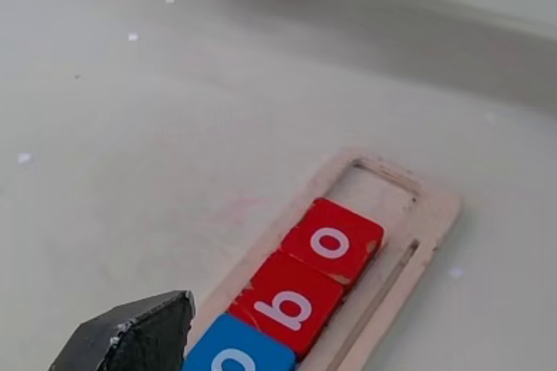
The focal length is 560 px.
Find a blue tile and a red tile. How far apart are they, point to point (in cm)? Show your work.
Blue tile: at (238, 367), depth ≈ 18.3 cm
Red tile: at (332, 240), depth ≈ 21.3 cm
Gap in the image plane ≈ 5.3 cm
Depth gap = 21.3 − 18.3 = 3.0 cm
Straight-line distance = √(gap in the image plane² + depth gap²) = √(5.3² + 3.0²) = 6.1 cm
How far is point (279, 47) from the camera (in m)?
0.29
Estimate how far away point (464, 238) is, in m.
0.23
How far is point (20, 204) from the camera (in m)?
0.22
